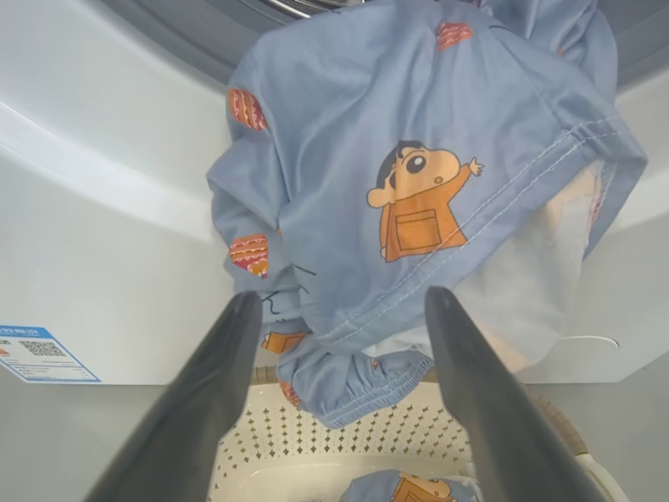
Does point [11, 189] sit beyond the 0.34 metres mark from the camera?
no

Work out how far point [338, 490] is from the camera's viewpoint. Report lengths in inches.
about 14.4 inches

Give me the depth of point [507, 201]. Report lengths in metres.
about 0.160 metres

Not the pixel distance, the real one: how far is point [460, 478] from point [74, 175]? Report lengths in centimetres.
about 36.2 centimetres

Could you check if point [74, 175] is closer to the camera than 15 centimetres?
no

